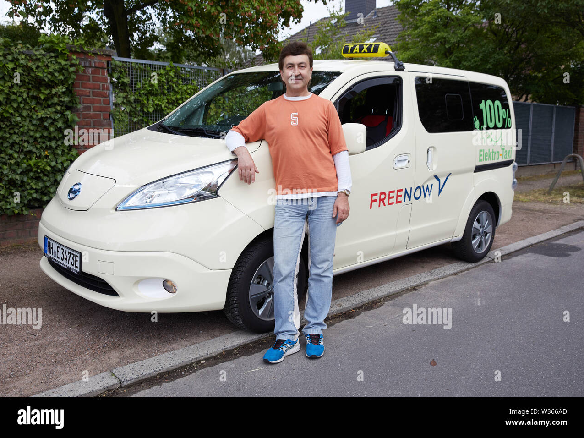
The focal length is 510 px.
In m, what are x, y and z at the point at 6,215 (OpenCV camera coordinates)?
(-3.27, -0.04, 5.88)

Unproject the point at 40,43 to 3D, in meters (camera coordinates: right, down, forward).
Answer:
(-2.91, -2.03, 5.94)

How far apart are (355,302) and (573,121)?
50.2ft

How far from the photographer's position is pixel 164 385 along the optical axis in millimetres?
3018

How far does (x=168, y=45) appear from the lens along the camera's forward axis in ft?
35.7

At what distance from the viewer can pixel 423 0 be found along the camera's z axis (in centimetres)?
1376

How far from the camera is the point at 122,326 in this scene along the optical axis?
3.74 meters

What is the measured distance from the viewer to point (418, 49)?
44.2 feet

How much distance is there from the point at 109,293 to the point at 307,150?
1.53m

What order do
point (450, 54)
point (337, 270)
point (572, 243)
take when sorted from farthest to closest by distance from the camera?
point (450, 54)
point (572, 243)
point (337, 270)

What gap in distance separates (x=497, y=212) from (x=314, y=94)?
130 inches

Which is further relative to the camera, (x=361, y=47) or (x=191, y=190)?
(x=361, y=47)

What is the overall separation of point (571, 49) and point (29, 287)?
1362 centimetres

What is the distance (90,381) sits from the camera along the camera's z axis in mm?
2995

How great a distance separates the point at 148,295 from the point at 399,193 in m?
2.21

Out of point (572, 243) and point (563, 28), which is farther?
point (563, 28)

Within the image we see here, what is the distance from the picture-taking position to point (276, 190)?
3.37 meters

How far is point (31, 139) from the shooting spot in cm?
581

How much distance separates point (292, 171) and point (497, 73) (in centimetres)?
1187

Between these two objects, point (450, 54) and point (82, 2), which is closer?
point (82, 2)

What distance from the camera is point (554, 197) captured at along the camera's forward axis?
1072 centimetres

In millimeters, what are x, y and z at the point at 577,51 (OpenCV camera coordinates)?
(7222, -4230, 12997)

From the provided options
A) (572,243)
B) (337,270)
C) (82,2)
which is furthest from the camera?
(82,2)
